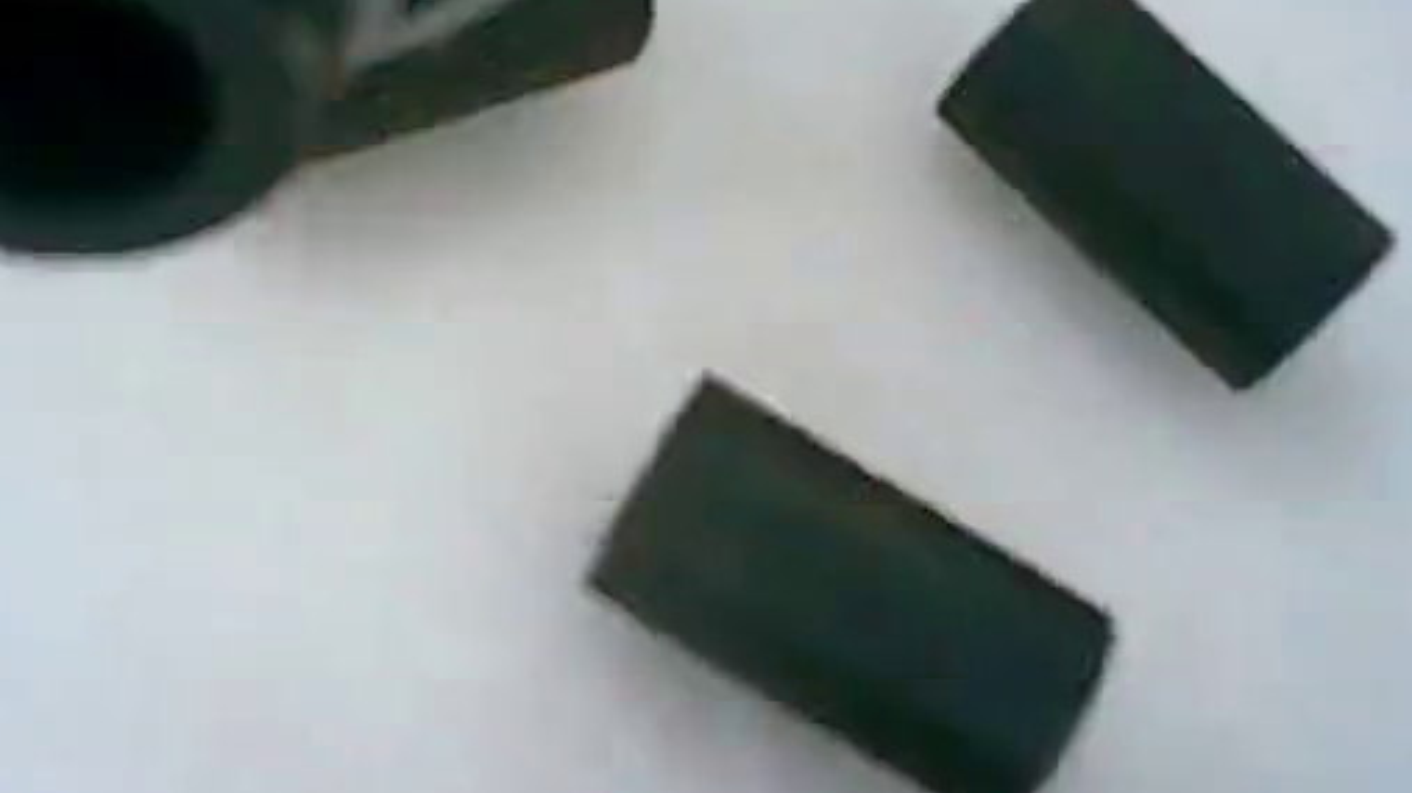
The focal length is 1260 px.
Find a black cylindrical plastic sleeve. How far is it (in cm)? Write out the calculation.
Position in the image: (1084, 104)
Opposite edges: (1005, 28), (1320, 319)
Apparent span = sqrt((1320 - 1005)^2 + (319 - 28)^2) = 429 px
Actual span ≈ 5.9 cm
Distance = focal length * actual span / apparent span = 1260 * 5.9 / 429 = 17.3 cm
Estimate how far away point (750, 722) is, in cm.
25.1
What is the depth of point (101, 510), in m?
0.247
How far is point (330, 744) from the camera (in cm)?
26.1
